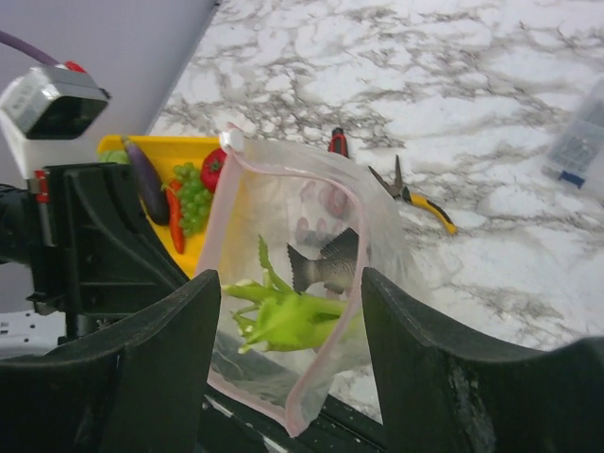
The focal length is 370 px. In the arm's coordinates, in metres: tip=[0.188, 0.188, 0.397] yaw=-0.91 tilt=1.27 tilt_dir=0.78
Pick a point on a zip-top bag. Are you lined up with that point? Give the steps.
Zip-top bag: pixel (293, 311)
Where the gripper would land if lowered straight down: (406, 344)
Gap right in the picture ~ -0.045 m
Gap up in the picture ~ 0.006 m
Picture right, in the arm's axes = (cos(yaw), sin(yaw)) = (cos(-0.91), sin(-0.91)) = (0.614, -0.790)
Picture up, in the arm's axes = (-sin(yaw), cos(yaw)) = (0.790, 0.614)
Move = gap right * picture right + gap up * picture up = -0.045 * (0.614, -0.790) + 0.006 * (0.790, 0.614) = (-0.023, 0.039) m
New position = tip + move = (0.188, 0.188) + (-0.023, 0.039) = (0.165, 0.227) m
Length of the move = sqrt((-0.023)**2 + 0.039**2) = 0.045 m
Lined up (within 0.02 m)? 0.045 >= 0.02, so no
